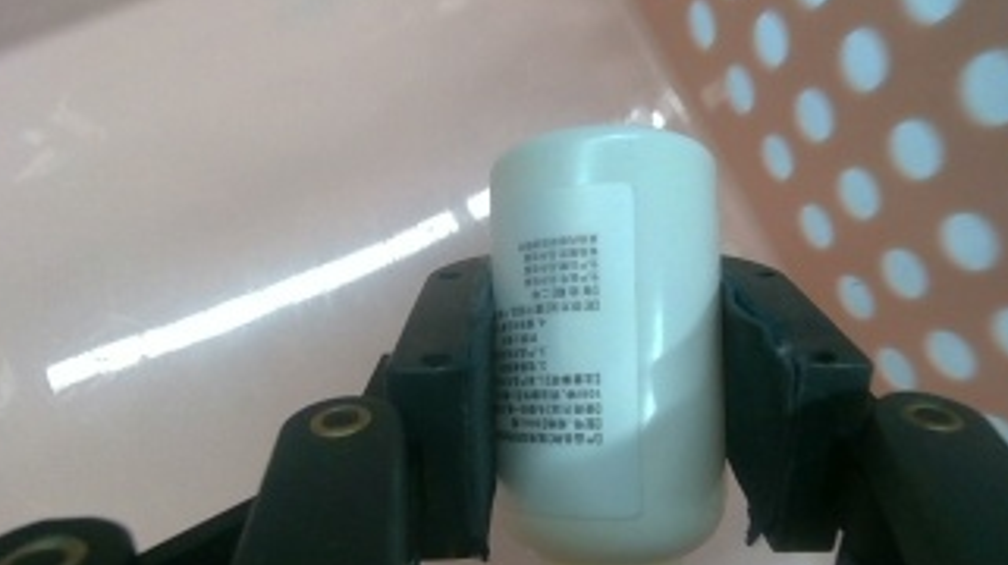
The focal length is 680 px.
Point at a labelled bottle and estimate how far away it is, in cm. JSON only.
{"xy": [607, 359], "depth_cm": 9.1}
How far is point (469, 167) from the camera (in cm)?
14.5
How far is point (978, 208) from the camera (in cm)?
9.2
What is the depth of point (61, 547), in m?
0.06
